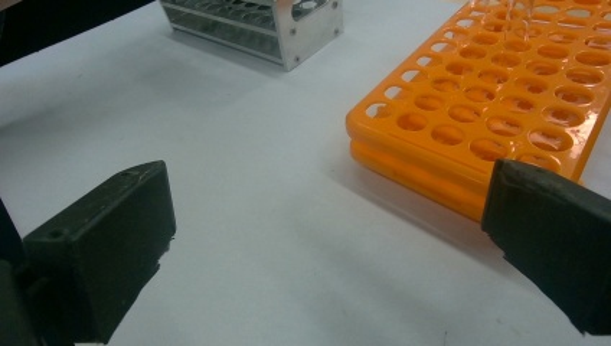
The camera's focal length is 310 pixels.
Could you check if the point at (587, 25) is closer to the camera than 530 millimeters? yep
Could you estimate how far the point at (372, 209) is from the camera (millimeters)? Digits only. 210
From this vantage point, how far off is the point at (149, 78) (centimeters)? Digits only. 37.5
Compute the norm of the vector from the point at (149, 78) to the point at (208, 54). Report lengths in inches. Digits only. 3.1
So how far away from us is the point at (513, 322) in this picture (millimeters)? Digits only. 154
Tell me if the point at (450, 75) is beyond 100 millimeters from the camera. yep
